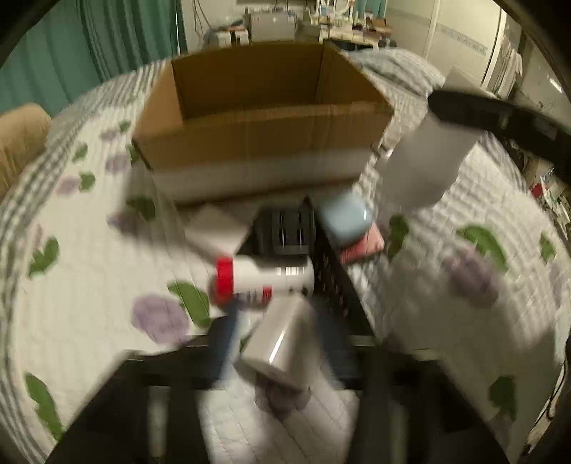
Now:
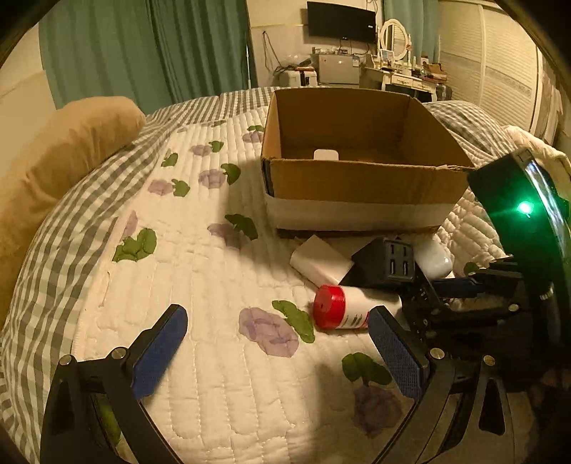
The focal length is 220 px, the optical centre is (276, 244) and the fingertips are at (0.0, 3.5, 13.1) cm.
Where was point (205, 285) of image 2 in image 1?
[102, 281]
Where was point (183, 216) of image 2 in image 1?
[86, 212]
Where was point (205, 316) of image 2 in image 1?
[102, 313]
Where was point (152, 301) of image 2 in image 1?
[59, 308]
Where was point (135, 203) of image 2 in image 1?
[44, 211]
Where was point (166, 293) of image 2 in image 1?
[70, 297]
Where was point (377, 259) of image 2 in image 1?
[266, 230]
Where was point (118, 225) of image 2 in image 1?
[29, 241]
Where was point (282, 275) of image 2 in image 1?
[179, 254]
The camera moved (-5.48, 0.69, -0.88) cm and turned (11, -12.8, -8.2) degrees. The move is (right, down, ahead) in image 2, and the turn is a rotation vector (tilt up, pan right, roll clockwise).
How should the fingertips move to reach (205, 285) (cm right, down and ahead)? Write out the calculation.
Same point in image 1: (102, 281)
Lens distortion: too large to triangulate
Depth by eye ≈ 15.9 cm
Right of the camera ≈ -5.4 cm
Down from the camera ≈ 3.1 cm
Offset = (right, down, depth) − fingertips = (-5.4, 3.1, 15.9) − (0.0, 3.5, 13.1) = (-5.4, -0.4, 2.8) cm
Between the fingers? no
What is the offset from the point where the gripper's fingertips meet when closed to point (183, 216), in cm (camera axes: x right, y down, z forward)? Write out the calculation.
Same point in image 1: (86, 212)
Lens distortion: too large to triangulate
Depth by eye ≈ 21.4 cm
Right of the camera ≈ -9.8 cm
Down from the camera ≈ -3.0 cm
Offset = (right, down, depth) − fingertips = (-9.8, -3.0, 21.4) − (0.0, 3.5, 13.1) = (-9.8, -6.5, 8.3) cm
Between the fingers? no
